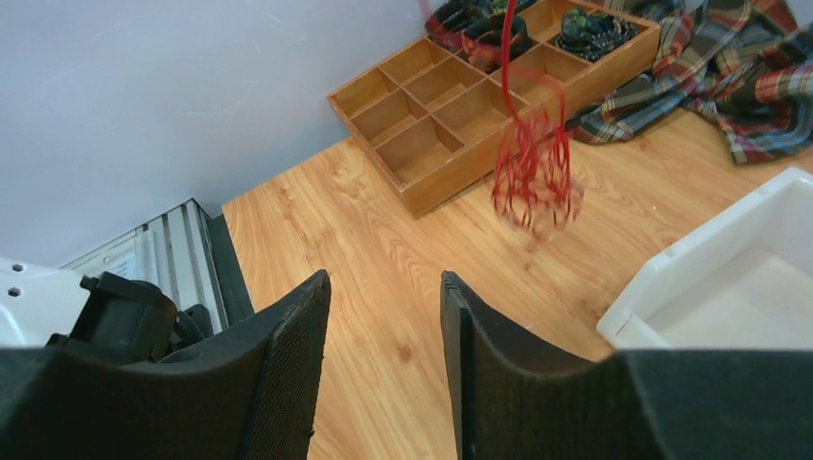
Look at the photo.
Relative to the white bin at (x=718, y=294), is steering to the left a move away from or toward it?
away from

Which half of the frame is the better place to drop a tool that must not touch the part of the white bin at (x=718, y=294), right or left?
left

